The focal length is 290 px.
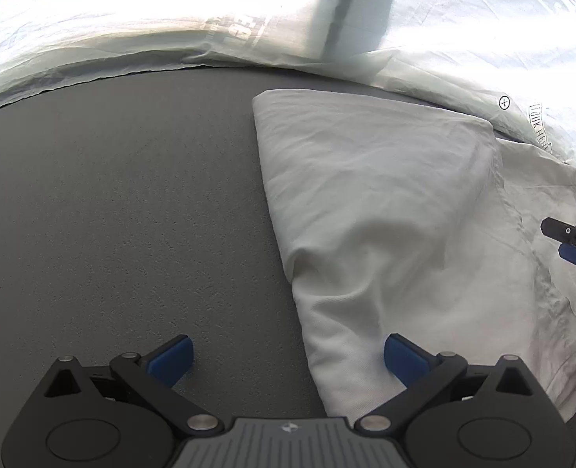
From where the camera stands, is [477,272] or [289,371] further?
[477,272]

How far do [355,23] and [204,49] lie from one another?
188 millimetres

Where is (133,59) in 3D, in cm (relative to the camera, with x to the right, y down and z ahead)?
(-20.1, -23.8, 29.6)

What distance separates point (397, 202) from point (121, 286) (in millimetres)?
178

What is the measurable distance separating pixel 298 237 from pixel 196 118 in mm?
178

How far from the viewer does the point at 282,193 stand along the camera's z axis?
0.177m

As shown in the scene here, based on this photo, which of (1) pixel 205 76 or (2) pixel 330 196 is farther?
(1) pixel 205 76

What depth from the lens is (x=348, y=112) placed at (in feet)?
0.775

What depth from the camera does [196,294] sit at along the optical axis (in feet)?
0.544

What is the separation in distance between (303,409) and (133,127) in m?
0.272

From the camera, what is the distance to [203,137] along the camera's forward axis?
24.0 cm

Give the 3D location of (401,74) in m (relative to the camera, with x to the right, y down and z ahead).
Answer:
(0.159, -0.232, 0.349)

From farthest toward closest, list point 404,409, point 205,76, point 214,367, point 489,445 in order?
point 205,76, point 214,367, point 404,409, point 489,445

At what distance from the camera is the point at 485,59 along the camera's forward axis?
1.027 feet

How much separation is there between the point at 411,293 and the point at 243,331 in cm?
10.4

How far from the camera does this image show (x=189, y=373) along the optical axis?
140mm

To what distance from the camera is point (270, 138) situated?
210 millimetres

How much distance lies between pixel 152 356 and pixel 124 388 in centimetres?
2.1

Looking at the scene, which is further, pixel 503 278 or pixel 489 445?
pixel 503 278

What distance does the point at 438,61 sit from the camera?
335 millimetres

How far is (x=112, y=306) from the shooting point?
15.2 cm

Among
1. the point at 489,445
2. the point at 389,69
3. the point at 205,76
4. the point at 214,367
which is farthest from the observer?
the point at 389,69

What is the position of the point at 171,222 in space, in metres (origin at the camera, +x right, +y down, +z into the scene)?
(-0.080, -0.009, 0.189)
